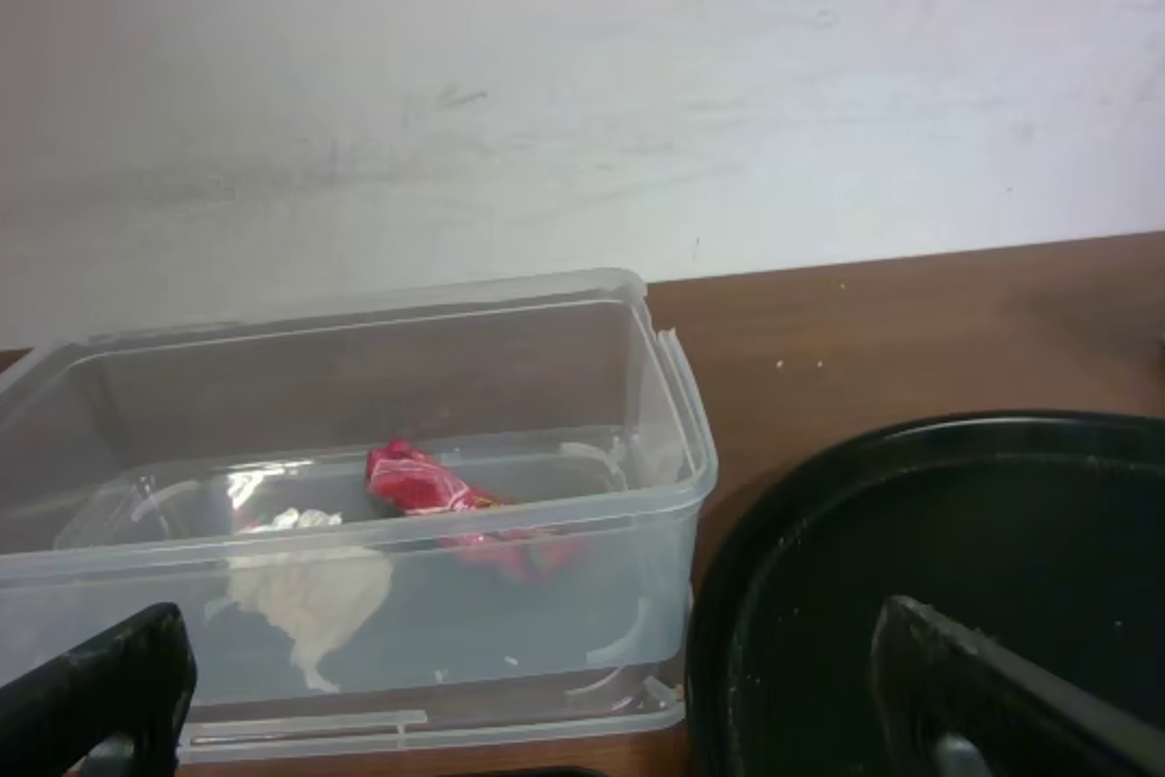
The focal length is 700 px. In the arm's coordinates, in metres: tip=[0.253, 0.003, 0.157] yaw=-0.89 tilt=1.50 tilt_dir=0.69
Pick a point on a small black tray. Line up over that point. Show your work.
Small black tray: at (1036, 519)
Spot straight below the gripper: below the picture
Error right in the picture ≈ 0.220 m
Error up in the picture ≈ 0.187 m
Picture right, in the arm's axes = (cos(yaw), sin(yaw)) = (cos(-0.89), sin(-0.89)) = (0.629, -0.777)
Picture up, in the arm's axes = (-sin(yaw), cos(yaw)) = (0.777, 0.629)
Move = error right × picture right + error up × picture up = 0.220 × (0.629, -0.777) + 0.187 × (0.777, 0.629) = (0.284, -0.053) m
Goal = tip + move = (0.253, 0.003) + (0.284, -0.053) = (0.537, -0.050) m
Distance to move = √(0.284² + (-0.053)²) = 0.289 m
Lined up before moving (within 0.02 m)? 0.289 ≥ 0.02, so no
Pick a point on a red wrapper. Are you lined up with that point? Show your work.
Red wrapper: at (413, 482)
Spot straight below the gripper: below the picture
Error right in the picture ≈ -0.080 m
Error up in the picture ≈ 0.231 m
Picture right, in the arm's axes = (cos(yaw), sin(yaw)) = (cos(-0.89), sin(-0.89)) = (0.629, -0.777)
Picture up, in the arm's axes = (-sin(yaw), cos(yaw)) = (0.777, 0.629)
Move = error right × picture right + error up × picture up = -0.080 × (0.629, -0.777) + 0.231 × (0.777, 0.629) = (0.129, 0.207) m
Goal = tip + move = (0.253, 0.003) + (0.129, 0.207) = (0.382, 0.210) m
Distance to move = √(0.129² + 0.207²) = 0.244 m
Lined up (within 0.02 m)? 0.244 ≥ 0.02, so no
